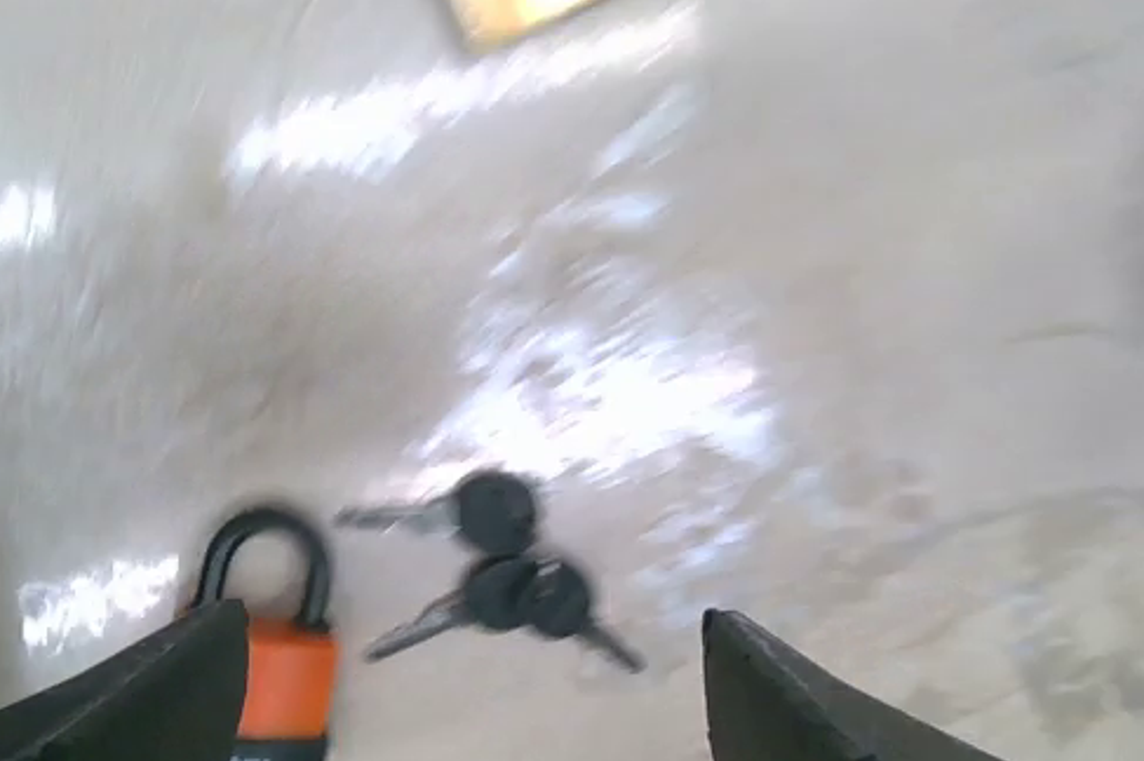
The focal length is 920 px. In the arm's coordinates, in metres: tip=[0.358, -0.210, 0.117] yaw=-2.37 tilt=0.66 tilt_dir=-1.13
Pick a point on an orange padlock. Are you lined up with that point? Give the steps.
Orange padlock: at (290, 654)
Spot straight below the gripper: (392, 485)
Offset right in the picture ≈ -0.029 m
Offset up in the picture ≈ -0.037 m
Picture right, in the arm's axes = (cos(yaw), sin(yaw)) = (cos(-2.37), sin(-2.37)) = (-0.717, -0.697)
Picture up, in the arm's axes = (-sin(yaw), cos(yaw)) = (0.697, -0.717)
Move = offset right * picture right + offset up * picture up = -0.029 * (-0.717, -0.697) + (-0.037) * (0.697, -0.717) = (-0.005, 0.047) m
Goal = tip + move = (0.358, -0.210) + (-0.005, 0.047) = (0.353, -0.163) m
Length of the move = sqrt((-0.005)^2 + 0.047^2) = 0.047 m
Lined up (within 0.02 m)? 0.047 >= 0.02, so no
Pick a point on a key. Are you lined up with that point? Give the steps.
Key: at (489, 513)
Spot straight below the gripper: (392, 485)
Offset right in the picture ≈ 0.025 m
Offset up in the picture ≈ -0.007 m
Picture right, in the arm's axes = (cos(yaw), sin(yaw)) = (cos(-2.37), sin(-2.37)) = (-0.717, -0.697)
Picture up, in the arm's axes = (-sin(yaw), cos(yaw)) = (0.697, -0.717)
Move = offset right * picture right + offset up * picture up = 0.025 * (-0.717, -0.697) + (-0.007) * (0.697, -0.717) = (-0.023, -0.012) m
Goal = tip + move = (0.358, -0.210) + (-0.023, -0.012) = (0.335, -0.222) m
Length of the move = sqrt((-0.023)^2 + (-0.012)^2) = 0.026 m
Lined up (within 0.02 m)? 0.026 >= 0.02, so no
